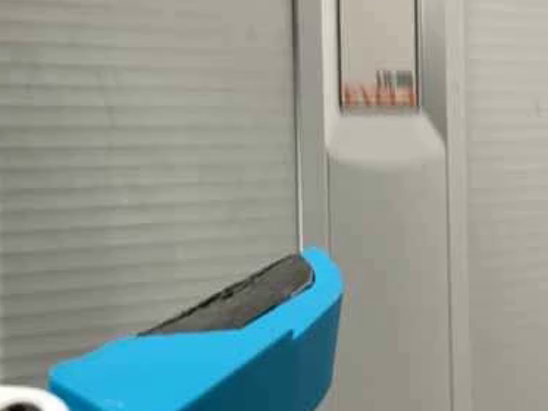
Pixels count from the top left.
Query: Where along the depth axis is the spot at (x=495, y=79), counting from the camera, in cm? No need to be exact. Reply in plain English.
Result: The depth is 30 cm.
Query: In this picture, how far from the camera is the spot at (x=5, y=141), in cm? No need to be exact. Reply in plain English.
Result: Somewhere near 22 cm.
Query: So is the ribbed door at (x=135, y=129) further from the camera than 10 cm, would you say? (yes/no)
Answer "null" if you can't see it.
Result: yes
